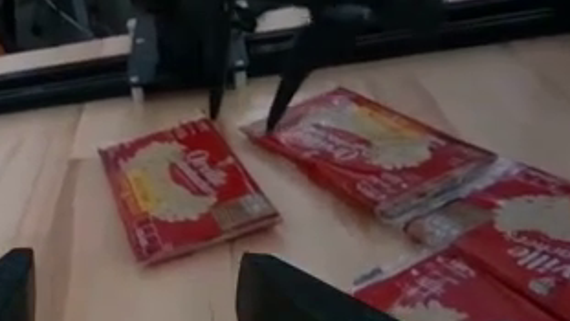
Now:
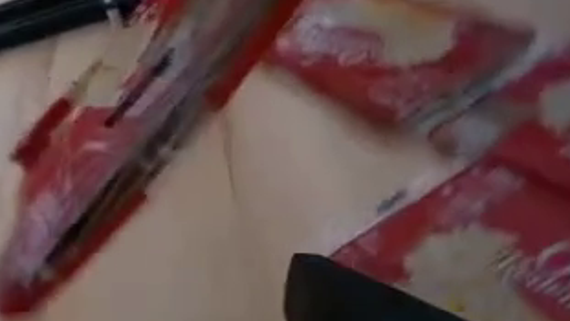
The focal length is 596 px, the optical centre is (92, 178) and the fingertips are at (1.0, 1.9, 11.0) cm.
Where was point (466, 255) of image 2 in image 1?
out of view
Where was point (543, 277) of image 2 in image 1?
out of view
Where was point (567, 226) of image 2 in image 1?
[508, 310]
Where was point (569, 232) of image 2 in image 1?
[509, 314]
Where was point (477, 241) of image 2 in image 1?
[435, 314]
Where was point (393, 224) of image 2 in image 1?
[367, 294]
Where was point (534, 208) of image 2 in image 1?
[483, 293]
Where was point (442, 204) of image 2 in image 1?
[409, 282]
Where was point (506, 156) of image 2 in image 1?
[465, 250]
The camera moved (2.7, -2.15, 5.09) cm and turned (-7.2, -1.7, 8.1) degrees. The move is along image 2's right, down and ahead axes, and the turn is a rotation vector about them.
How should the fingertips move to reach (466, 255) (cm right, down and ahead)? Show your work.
Match in image 1: out of view, so can't triangulate
Estimated depth ~ 25.4 cm
Right of the camera ~ 16.1 cm
Down from the camera ~ 3.3 cm
Offset = (right, down, depth) - fingertips = (16.1, 3.3, 25.4) - (1.0, 1.9, 11.0) = (15.1, 1.4, 14.4) cm
Would closing now pinch that exact spot? no
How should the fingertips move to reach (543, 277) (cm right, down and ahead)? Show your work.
Match in image 1: out of view, so can't triangulate
Estimated depth ~ 23.5 cm
Right of the camera ~ 18.1 cm
Down from the camera ~ 4.0 cm
Offset = (right, down, depth) - fingertips = (18.1, 4.0, 23.5) - (1.0, 1.9, 11.0) = (17.1, 2.1, 12.5) cm
Would closing now pinch that exact spot? no
